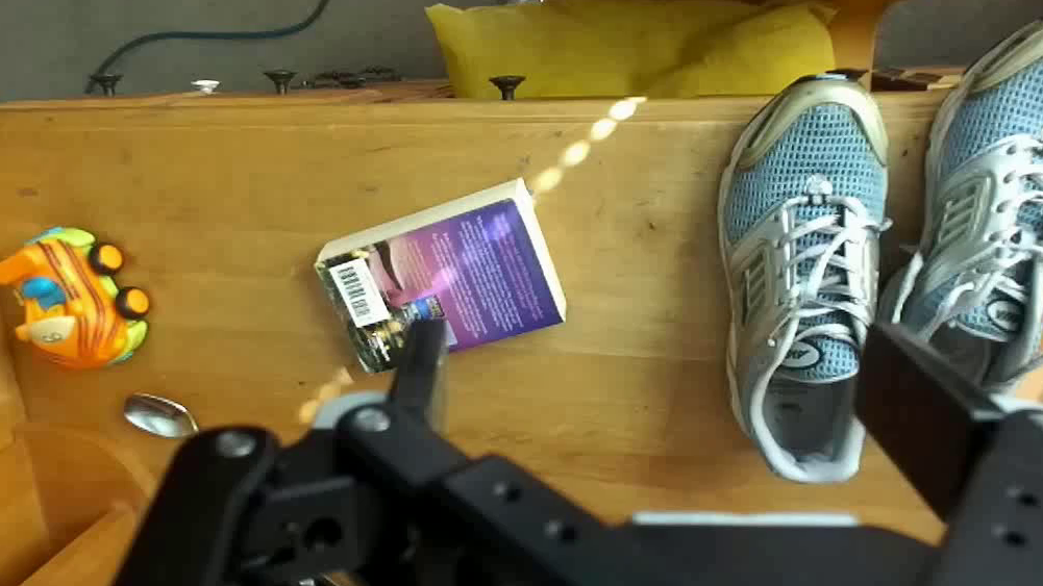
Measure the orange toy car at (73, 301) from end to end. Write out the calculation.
Physical span ≈ 12.1 cm
Edge pixels: (35, 236), (111, 365)
Span in the image = sqrt((111 - 35)^2 + (365 - 236)^2) = 150 px
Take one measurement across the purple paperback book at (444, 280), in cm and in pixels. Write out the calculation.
Physical span ≈ 17.2 cm
Edge pixels: (339, 315), (547, 248)
Span in the image = sqrt((547 - 339)^2 + (315 - 248)^2) = 219 px
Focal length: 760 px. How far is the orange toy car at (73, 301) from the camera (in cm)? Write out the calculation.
Distance from the camera = focal length * physical span / span in the image = 760 * 12.1 / 150 = 61.3 cm
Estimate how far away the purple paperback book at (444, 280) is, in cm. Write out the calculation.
Distance from the camera = focal length * physical span / span in the image = 760 * 17.2 / 219 = 59.7 cm
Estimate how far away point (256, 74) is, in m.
1.39
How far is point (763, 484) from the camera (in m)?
0.60
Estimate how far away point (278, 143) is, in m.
0.60
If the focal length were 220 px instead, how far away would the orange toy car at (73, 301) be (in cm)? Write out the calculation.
Distance from the camera = focal length * physical span / span in the image = 220 * 12.1 / 150 = 17.7 cm
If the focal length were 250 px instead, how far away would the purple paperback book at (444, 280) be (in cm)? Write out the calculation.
Distance from the camera = focal length * physical span / span in the image = 250 * 17.2 / 219 = 19.6 cm
